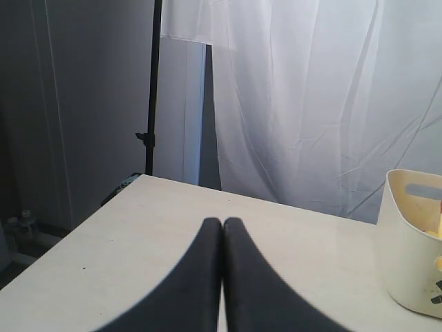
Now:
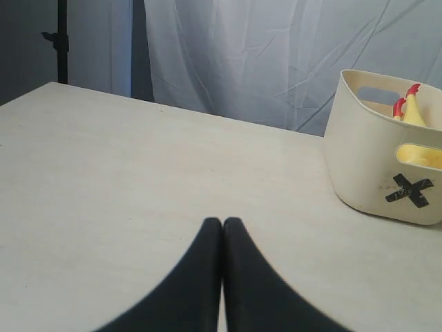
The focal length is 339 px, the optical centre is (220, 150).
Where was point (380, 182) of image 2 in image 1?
[424, 286]
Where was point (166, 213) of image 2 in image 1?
hidden
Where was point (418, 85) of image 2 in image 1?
out of view
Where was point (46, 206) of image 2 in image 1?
hidden
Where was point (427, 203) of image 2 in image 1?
out of view
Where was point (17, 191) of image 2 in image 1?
[128, 283]
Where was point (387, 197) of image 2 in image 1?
[432, 299]
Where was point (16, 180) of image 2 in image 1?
[126, 273]
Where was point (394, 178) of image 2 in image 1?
[437, 283]
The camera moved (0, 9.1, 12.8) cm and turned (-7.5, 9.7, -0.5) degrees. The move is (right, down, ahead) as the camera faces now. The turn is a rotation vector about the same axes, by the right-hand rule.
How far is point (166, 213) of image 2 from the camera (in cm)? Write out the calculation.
Same point in image 1: hidden, so can't triangulate
Estimated depth: about 41.4 cm
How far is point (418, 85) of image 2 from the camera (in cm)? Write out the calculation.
Same point in image 1: out of view, so can't triangulate
Estimated depth: about 56.8 cm
